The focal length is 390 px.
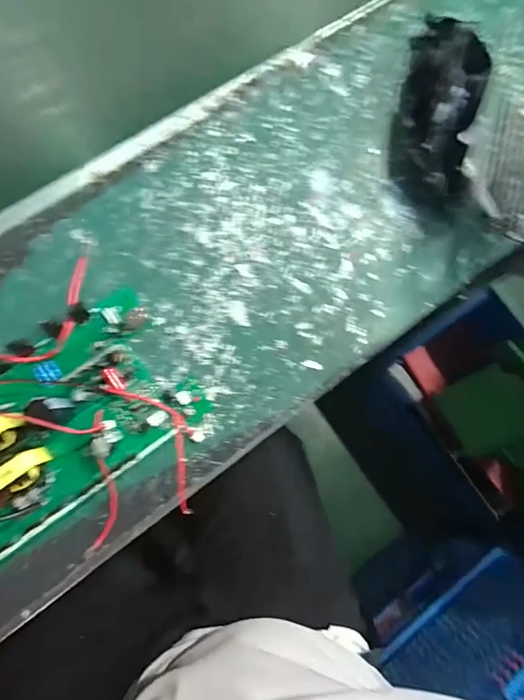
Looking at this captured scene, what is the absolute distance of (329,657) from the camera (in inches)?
15.40

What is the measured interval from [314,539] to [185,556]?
173 mm

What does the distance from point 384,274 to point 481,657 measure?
671 mm

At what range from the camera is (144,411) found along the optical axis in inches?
12.84

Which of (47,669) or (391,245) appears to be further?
(47,669)

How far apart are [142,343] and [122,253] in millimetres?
80

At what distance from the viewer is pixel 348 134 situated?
0.386m

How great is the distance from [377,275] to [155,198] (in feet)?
0.714

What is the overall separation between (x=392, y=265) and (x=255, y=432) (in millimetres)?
204

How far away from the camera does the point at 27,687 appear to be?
1.002 metres

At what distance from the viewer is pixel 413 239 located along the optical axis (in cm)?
38.2

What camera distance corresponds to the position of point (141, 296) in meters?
0.343

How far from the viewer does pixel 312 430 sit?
3.561 feet

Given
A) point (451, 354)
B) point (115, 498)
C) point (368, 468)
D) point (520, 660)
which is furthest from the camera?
point (368, 468)

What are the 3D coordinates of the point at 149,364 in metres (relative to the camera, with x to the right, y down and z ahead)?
(-0.096, 0.012, 0.338)

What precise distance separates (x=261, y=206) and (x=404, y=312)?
0.168 meters

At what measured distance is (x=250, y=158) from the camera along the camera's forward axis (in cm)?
37.2

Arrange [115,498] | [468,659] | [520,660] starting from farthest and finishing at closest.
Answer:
[468,659], [520,660], [115,498]

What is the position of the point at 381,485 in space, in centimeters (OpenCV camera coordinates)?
(34.8, 39.4, 114.6)

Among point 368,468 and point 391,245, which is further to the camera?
point 368,468

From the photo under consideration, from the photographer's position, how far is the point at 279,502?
1.628 feet

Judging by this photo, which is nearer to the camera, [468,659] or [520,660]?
[520,660]

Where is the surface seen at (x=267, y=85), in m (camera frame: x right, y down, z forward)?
(0.005, -0.255, 0.380)
